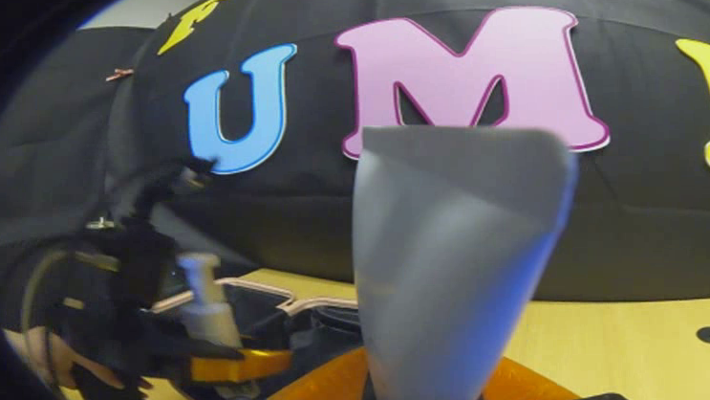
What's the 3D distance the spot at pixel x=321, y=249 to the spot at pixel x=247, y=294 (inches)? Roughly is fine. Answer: About 7 inches
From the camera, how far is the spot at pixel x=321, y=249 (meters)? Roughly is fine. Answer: About 0.58 meters
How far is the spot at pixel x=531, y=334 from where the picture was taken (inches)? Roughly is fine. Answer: About 12 inches
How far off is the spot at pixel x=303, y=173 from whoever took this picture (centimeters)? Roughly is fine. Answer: About 51 centimeters
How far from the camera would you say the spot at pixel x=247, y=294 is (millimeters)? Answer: About 519 millimeters
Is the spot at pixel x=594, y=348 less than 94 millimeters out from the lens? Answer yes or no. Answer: No
